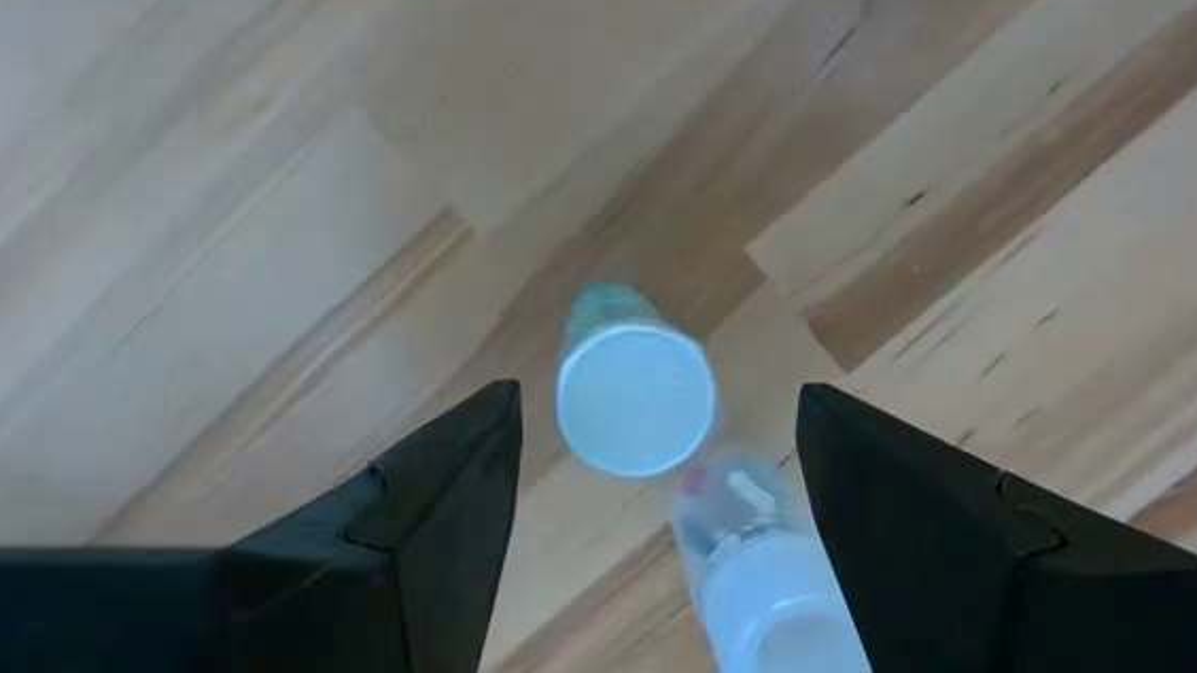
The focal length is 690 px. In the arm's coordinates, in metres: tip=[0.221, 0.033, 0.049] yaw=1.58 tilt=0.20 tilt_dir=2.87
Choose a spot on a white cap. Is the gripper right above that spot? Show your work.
White cap: at (771, 601)
Where the gripper would land: (636, 331)
Offset right in the image ≈ 0.019 m
Offset up in the image ≈ -0.038 m
Image right, in the arm's axes = (cos(yaw), sin(yaw)) = (cos(1.58), sin(1.58)) = (-0.009, 1.000)
Image up, in the arm's axes = (-sin(yaw), cos(yaw)) = (-1.000, -0.009)
Move = offset right * image right + offset up * image up = 0.019 * (-0.009, 1.000) + (-0.038) * (-1.000, -0.009) = (0.038, 0.019) m
New position = tip + move = (0.221, 0.033) + (0.038, 0.019) = (0.259, 0.052) m
Length of the move = sqrt(0.038^2 + 0.019^2) = 0.042 m
Lined up (within 0.02 m)? 0.042 >= 0.02, so no
